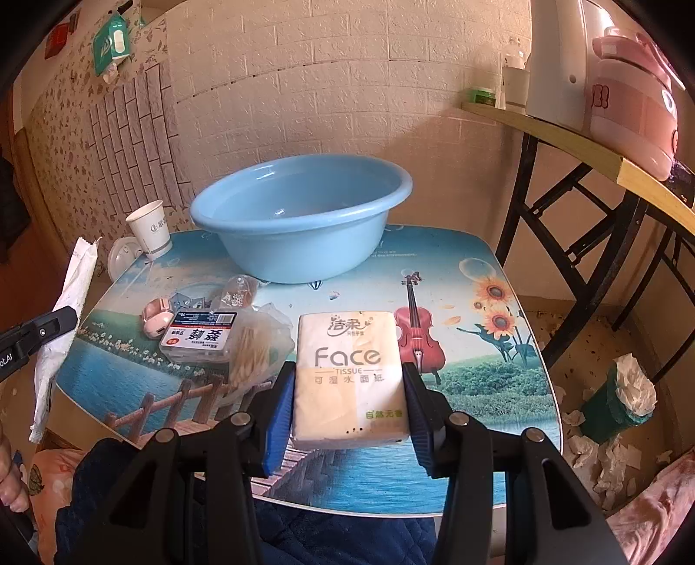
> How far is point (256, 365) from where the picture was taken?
About 182 mm.
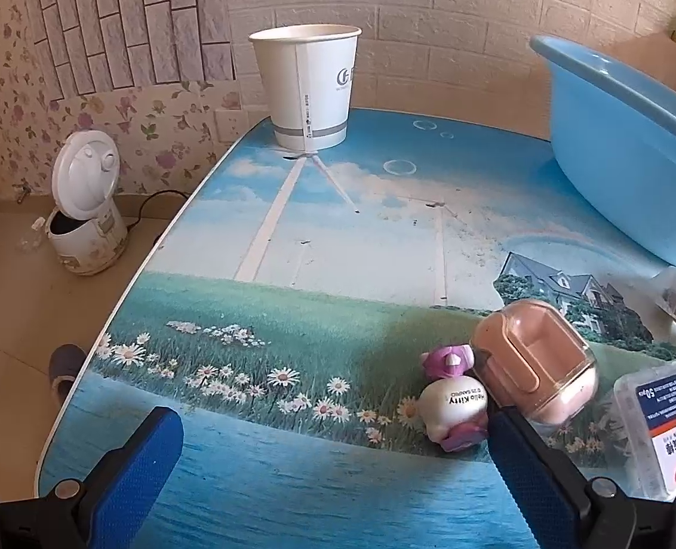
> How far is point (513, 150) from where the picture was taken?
About 261 mm.
